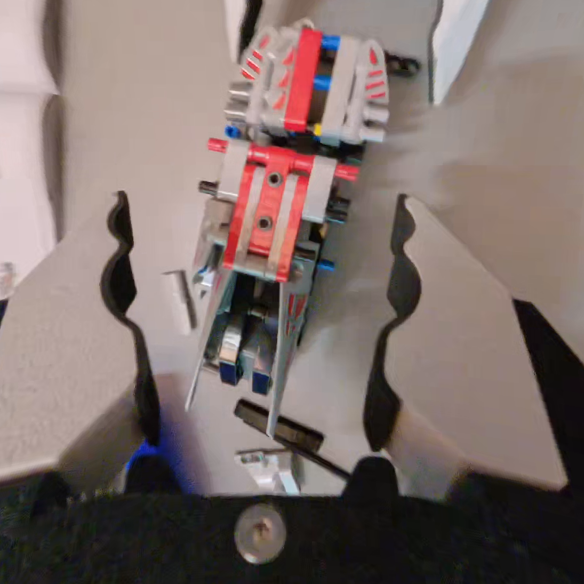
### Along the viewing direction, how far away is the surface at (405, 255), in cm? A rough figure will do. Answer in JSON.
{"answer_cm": 10}

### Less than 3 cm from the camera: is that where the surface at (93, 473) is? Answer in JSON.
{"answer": false}

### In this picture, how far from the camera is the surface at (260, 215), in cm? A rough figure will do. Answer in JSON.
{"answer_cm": 15}

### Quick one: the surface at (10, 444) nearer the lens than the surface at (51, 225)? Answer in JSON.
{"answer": true}

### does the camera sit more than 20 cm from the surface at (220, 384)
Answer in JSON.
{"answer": true}

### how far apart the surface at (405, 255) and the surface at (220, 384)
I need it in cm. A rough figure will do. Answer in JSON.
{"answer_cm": 19}

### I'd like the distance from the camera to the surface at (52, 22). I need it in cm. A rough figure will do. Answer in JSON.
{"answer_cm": 23}

